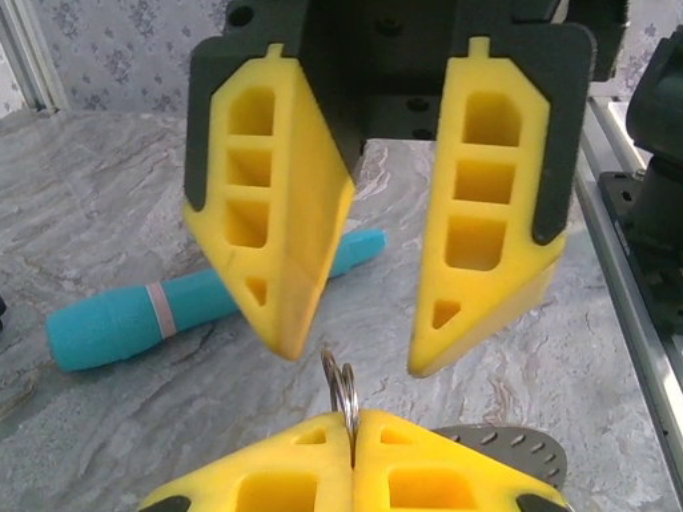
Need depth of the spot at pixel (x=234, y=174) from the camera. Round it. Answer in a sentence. The depth is 12 cm.
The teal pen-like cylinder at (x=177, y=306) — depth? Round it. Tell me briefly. About 33 cm.
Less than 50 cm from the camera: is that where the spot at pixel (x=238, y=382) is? yep
